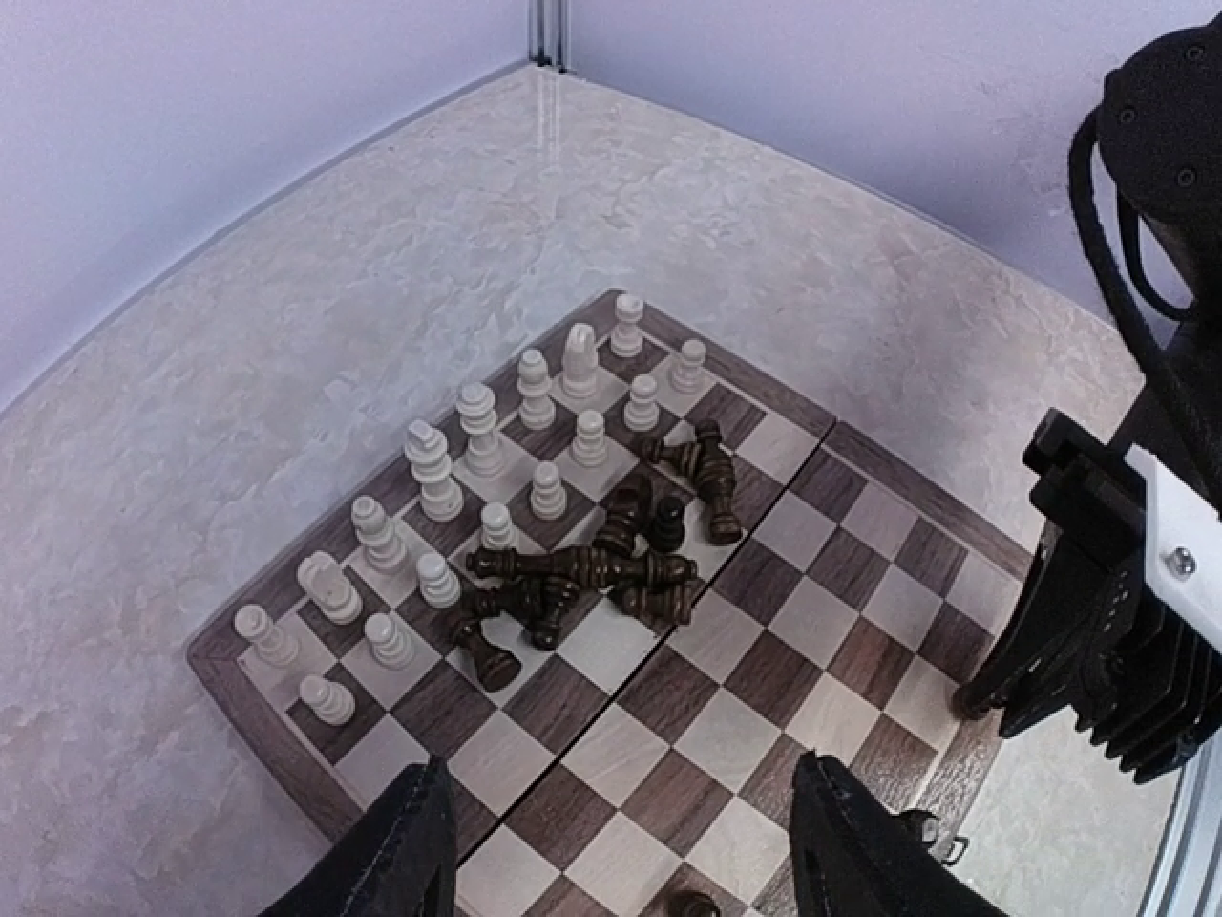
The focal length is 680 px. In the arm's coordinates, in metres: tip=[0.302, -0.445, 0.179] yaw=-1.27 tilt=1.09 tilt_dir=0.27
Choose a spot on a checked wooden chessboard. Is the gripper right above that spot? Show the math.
Checked wooden chessboard: pixel (621, 774)
Spot straight below the gripper: (602, 846)
Error right in the image ~ 0.007 m
Error up in the image ~ 0.026 m
Image right, in the arm's axes = (cos(yaw), sin(yaw)) = (cos(-1.27), sin(-1.27)) = (0.296, -0.955)
Image up, in the arm's axes = (-sin(yaw), cos(yaw)) = (0.955, 0.296)
Move = error right * image right + error up * image up = 0.007 * (0.296, -0.955) + 0.026 * (0.955, 0.296) = (0.027, 0.001) m
Target = tip + move = (0.302, -0.445) + (0.027, 0.001) = (0.329, -0.444) m
Length of the move = sqrt(0.027**2 + 0.001**2) = 0.027 m
Lined up (within 0.02 m)? 0.027 >= 0.02, so no
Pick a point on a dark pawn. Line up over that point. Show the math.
Dark pawn: pixel (669, 533)
Spot straight below the gripper: (602, 846)
Error right in the image ~ 0.028 m
Error up in the image ~ 0.119 m
Image right, in the arm's axes = (cos(yaw), sin(yaw)) = (cos(-1.27), sin(-1.27)) = (0.296, -0.955)
Image up, in the arm's axes = (-sin(yaw), cos(yaw)) = (0.955, 0.296)
Move = error right * image right + error up * image up = 0.028 * (0.296, -0.955) + 0.119 * (0.955, 0.296) = (0.122, 0.008) m
Target = tip + move = (0.302, -0.445) + (0.122, 0.008) = (0.424, -0.437) m
Length of the move = sqrt(0.122**2 + 0.008**2) = 0.122 m
Lined up before the move (within 0.02 m)? 0.122 >= 0.02, so no
